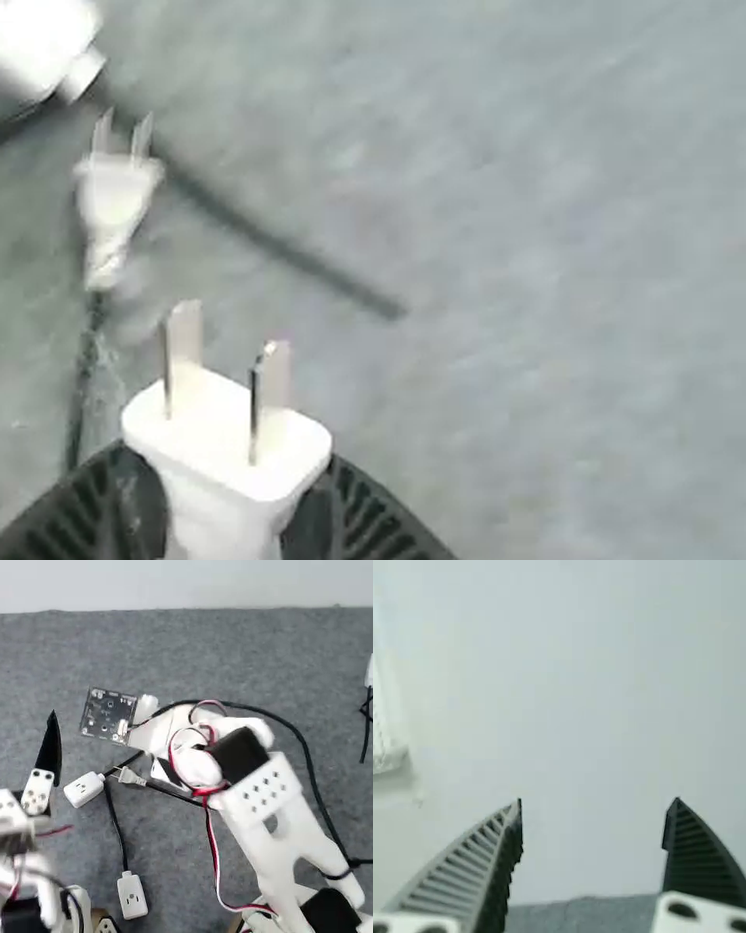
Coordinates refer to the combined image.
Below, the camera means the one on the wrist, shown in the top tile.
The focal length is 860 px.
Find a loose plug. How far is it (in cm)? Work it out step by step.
Pixel: (113, 201)
Edges: (77, 186), (145, 216)
Size in the image = sqrt((145 - 77)**2 + (216 - 186)**2) = 74 px
Actual size ~ 2.4 cm
Distance from the camera = focal length * actual size / size in the image = 860 * 2.4 / 74 = 27.9 cm
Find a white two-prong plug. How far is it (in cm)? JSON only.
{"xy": [228, 455], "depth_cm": 12.3}
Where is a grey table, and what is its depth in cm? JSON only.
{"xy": [570, 159], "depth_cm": 36.0}
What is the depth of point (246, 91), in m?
0.30
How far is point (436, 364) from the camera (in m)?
0.33
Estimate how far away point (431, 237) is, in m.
0.33
